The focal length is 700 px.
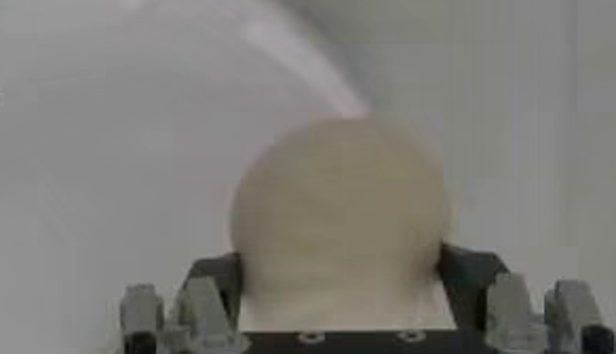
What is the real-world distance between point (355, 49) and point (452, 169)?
111mm

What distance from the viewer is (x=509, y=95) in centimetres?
50.6

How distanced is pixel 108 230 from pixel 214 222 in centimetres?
6.2

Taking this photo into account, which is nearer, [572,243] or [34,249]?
[34,249]

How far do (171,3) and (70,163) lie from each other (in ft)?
0.35

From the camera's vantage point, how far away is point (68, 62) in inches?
15.22

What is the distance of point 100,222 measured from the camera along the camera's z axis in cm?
40.6

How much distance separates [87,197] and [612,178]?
390mm

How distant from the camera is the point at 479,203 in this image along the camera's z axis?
19.81 inches

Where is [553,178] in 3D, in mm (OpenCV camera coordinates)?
(185, 0, 525)

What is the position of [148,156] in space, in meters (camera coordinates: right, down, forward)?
(-0.094, -0.012, 0.412)

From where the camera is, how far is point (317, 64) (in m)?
0.42

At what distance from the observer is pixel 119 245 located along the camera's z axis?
41.1 cm

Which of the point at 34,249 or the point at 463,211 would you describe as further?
the point at 463,211

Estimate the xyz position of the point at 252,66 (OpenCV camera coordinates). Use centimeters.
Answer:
(-3.4, -6.8, 42.1)

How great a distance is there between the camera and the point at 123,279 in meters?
0.41

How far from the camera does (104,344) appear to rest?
1.350ft

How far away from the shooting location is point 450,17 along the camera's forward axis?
0.48 meters

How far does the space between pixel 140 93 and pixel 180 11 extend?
0.05 m

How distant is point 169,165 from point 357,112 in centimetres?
12.0

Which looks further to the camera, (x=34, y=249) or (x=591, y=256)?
(x=591, y=256)
